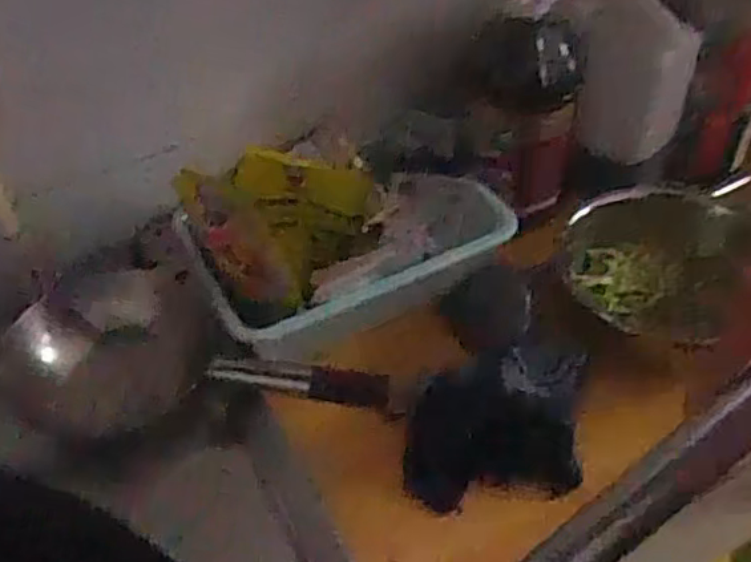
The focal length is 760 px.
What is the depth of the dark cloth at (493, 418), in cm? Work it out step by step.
Edge pixels: (405, 426), (577, 426)
True size ≈ 17.8 cm
Size in pixels = 577 − 405 = 172 px
Depth = focal length × true size ÷ size in pixels = 760 × 17.8 ÷ 172 = 78.7 cm
